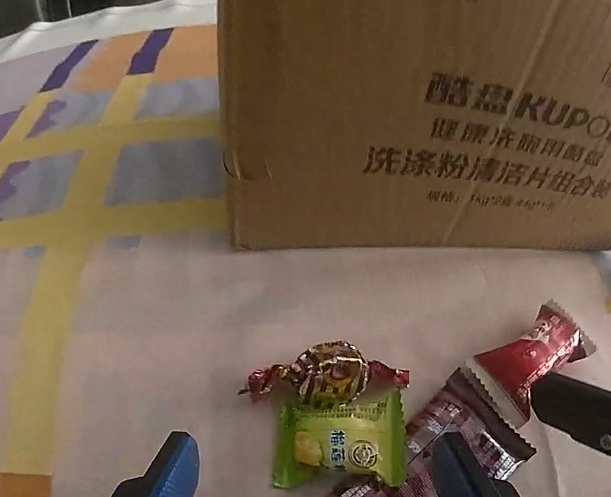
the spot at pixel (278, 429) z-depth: 0.140 m.
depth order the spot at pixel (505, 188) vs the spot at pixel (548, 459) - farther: The spot at pixel (505, 188).
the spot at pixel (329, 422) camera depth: 0.129 m.
